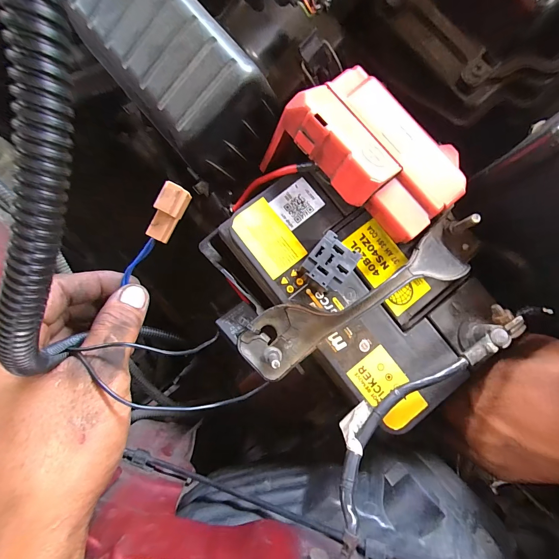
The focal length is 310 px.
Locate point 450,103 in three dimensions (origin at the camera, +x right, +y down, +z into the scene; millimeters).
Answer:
(125, -129, 228)

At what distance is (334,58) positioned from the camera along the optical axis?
233 mm

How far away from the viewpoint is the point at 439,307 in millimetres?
214

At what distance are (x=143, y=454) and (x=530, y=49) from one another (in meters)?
0.38

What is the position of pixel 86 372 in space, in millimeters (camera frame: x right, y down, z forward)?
(-88, 42, 141)

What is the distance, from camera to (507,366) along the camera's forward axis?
0.677ft

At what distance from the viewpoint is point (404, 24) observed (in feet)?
0.72

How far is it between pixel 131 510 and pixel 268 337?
13.4cm

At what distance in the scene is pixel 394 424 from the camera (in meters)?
0.20

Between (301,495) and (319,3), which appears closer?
(319,3)

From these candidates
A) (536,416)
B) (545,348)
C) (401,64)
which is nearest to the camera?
(536,416)

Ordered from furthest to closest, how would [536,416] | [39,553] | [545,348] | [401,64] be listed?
[401,64] > [545,348] > [536,416] > [39,553]

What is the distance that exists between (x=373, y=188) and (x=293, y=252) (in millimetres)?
65

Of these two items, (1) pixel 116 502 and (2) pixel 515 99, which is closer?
(1) pixel 116 502

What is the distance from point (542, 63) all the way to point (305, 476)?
322mm

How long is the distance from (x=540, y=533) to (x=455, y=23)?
442 millimetres

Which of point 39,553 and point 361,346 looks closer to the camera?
point 39,553

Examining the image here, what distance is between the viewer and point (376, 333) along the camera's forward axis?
21.1 cm

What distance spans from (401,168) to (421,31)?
109 millimetres

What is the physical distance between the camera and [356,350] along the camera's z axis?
208mm

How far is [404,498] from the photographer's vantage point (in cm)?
19.6

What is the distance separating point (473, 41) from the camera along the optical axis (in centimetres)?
20.3

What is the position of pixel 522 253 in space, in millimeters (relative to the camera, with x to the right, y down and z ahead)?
(176, -19, 226)
